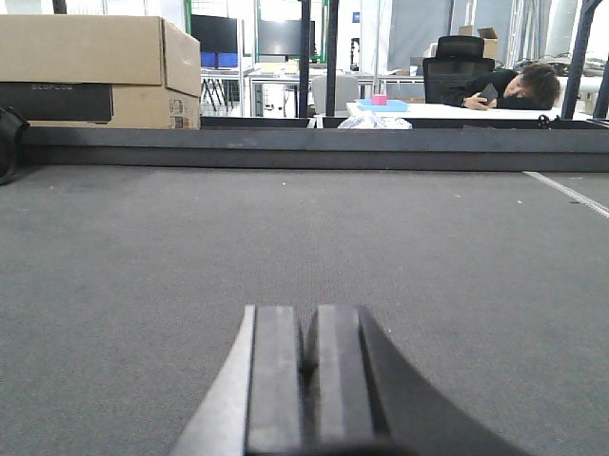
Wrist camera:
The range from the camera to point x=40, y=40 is 918 mm.
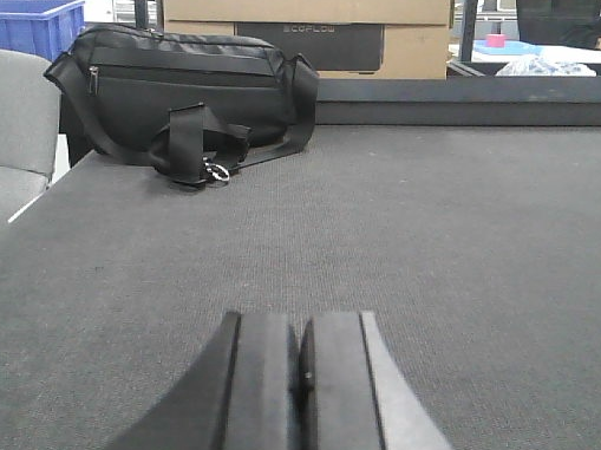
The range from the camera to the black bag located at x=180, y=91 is 769 mm.
